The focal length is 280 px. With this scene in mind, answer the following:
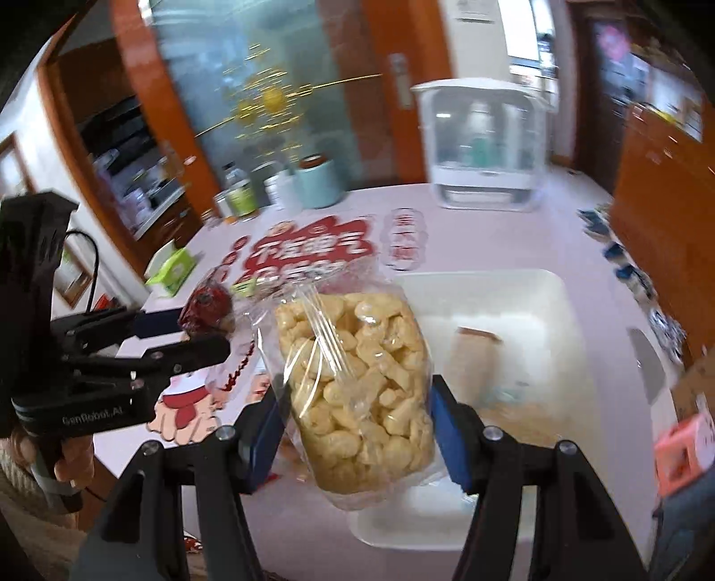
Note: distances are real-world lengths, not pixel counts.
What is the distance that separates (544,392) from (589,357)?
0.103 meters

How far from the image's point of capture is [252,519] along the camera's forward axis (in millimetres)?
255

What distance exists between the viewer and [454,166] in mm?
493

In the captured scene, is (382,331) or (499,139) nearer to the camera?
(382,331)

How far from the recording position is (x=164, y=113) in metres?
0.554

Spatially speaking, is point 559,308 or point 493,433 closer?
point 493,433

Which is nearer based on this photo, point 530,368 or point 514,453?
point 514,453

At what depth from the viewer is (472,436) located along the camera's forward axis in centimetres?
7.0

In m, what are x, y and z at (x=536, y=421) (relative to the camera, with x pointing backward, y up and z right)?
(-0.226, -0.121, 0.188)

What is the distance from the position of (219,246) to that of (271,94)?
47.1 centimetres

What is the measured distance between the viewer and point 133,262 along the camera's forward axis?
109.0 cm

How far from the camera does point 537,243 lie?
1.492ft

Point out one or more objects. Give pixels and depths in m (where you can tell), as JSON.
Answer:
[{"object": "red packet", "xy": [208, 308]}, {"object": "white bin", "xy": [536, 304], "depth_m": 0.337}, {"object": "tissue box", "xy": [172, 268], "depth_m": 0.605}, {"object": "brown packet", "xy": [476, 353], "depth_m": 0.325}]

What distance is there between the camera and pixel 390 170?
0.719m

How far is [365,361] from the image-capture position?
9.3 cm

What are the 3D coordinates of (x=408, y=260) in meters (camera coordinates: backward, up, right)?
(-0.497, 0.088, 0.094)

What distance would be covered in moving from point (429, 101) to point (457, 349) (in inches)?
17.99

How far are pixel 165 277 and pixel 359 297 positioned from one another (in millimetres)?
699
